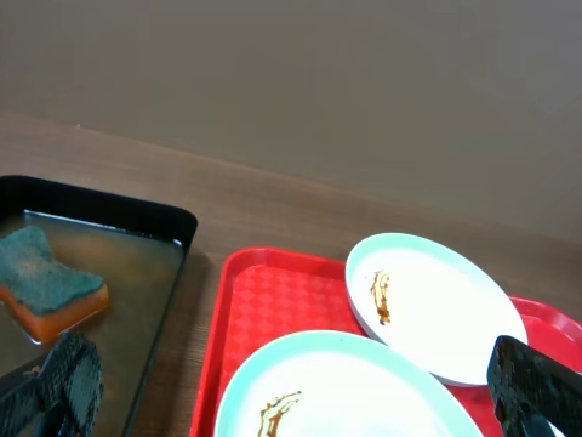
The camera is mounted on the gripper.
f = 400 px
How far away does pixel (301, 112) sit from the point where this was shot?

From where the picture was taken, pixel (301, 112) is about 0.567 metres away.

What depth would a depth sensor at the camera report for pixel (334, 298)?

The depth at pixel (334, 298) is 0.386 metres.

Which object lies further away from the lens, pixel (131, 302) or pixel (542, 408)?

Seen from the camera, of pixel (131, 302) and pixel (542, 408) the further one is pixel (131, 302).

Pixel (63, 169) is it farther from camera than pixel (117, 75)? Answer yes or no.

No

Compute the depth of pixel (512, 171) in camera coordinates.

Looking through the camera, pixel (512, 171) is about 0.605 metres away.

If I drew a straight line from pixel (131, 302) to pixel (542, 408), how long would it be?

From pixel (131, 302) to pixel (542, 408) it is 0.302 metres.

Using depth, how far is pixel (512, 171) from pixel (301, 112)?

The 3D distance between pixel (512, 171) and pixel (301, 112) comes to 0.341 metres.

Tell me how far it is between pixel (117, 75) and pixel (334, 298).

A string stretched from pixel (117, 75) to pixel (334, 298) would measure 0.427 metres.

